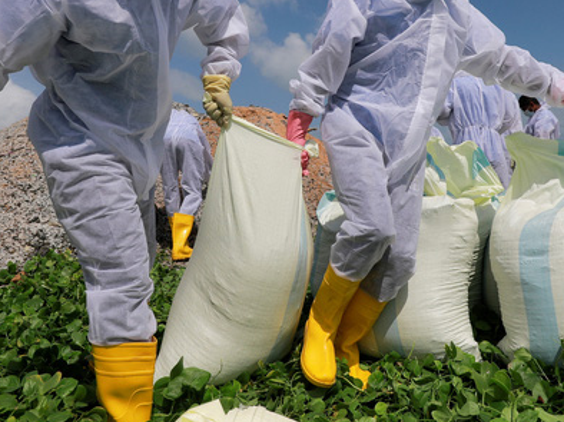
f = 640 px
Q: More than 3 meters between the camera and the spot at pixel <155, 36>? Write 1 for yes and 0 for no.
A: 0
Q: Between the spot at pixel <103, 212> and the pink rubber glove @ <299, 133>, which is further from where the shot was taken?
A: pink rubber glove @ <299, 133>
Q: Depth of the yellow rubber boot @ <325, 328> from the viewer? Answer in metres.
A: 1.91
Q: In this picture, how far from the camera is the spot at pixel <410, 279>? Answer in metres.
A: 2.00
